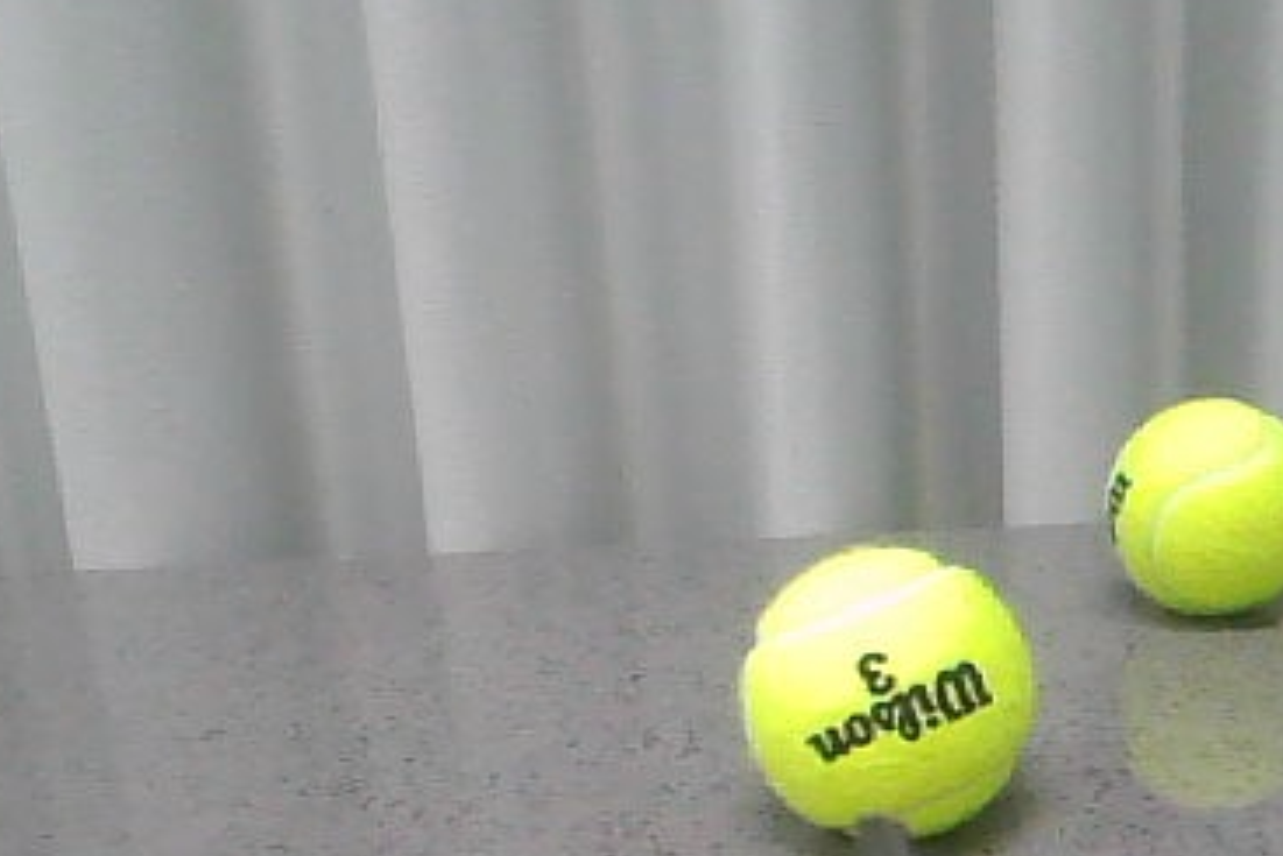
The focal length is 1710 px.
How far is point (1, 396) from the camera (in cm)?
68.4
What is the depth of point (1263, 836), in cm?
39.3
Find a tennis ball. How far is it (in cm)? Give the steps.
Pixel: (893, 693)
Edge pixels: (742, 690), (1036, 690)
Span in pixels = 1036 − 742 = 294 px
True span ≈ 6.7 cm
Distance = focal length × true span ÷ span in pixels = 1710 × 6.7 ÷ 294 = 39.0 cm
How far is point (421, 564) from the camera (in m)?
0.681
